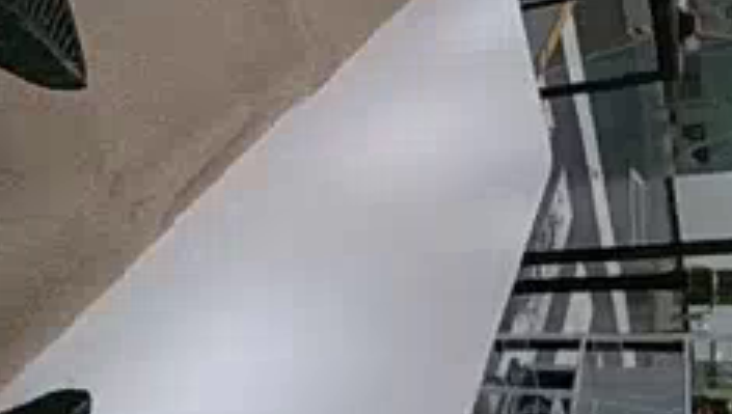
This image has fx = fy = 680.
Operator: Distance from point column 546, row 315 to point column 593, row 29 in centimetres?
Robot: 263.9
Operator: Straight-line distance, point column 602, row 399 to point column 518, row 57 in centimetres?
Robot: 160.1
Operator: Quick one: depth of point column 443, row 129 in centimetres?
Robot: 70.5
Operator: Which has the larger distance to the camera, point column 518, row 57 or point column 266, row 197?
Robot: point column 518, row 57
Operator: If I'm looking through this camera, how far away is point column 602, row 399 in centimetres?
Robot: 221.0
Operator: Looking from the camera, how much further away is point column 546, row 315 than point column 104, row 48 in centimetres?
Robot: 384.1
